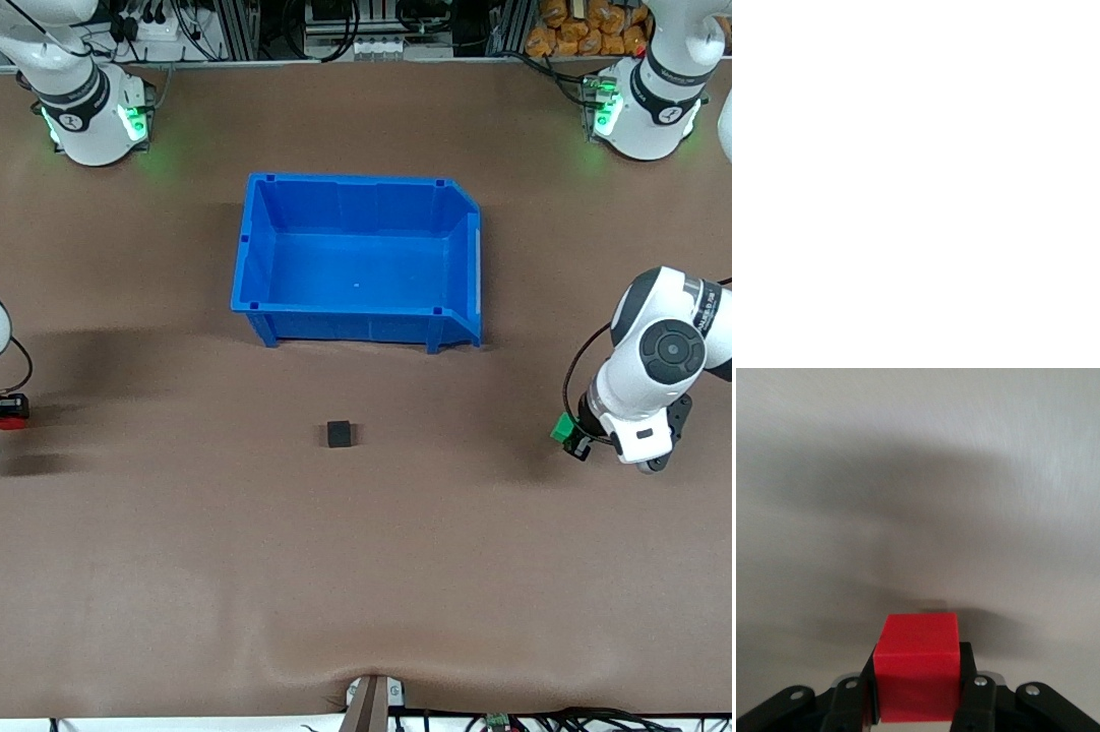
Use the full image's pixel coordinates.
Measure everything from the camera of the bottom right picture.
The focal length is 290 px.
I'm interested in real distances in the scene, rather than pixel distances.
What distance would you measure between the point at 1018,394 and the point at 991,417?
0.051ft

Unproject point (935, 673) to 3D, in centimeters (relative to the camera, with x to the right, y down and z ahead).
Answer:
(0.7, 5.1, 12.0)

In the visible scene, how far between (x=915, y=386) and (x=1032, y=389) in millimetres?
54

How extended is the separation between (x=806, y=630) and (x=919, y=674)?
0.09 metres

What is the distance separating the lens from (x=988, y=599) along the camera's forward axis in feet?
0.53

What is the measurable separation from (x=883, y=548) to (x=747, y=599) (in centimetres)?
9.0

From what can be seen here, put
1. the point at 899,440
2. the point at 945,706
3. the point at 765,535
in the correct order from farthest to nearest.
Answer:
the point at 765,535 → the point at 899,440 → the point at 945,706

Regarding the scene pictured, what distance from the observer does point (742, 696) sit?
7.96 inches

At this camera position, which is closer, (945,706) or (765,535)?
(945,706)

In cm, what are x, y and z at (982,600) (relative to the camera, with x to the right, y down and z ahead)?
(3.6, 2.8, 16.1)

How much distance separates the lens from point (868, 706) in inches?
4.63

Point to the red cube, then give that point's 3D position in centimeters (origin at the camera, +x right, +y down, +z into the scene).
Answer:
(917, 665), at (0.0, 4.7, 12.0)

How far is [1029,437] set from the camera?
0.14 meters

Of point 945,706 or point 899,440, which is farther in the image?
point 899,440

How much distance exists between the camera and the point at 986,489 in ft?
0.47

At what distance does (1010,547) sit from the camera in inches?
5.92

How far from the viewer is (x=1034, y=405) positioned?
5.15 inches

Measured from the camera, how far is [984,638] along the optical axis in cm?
16.7
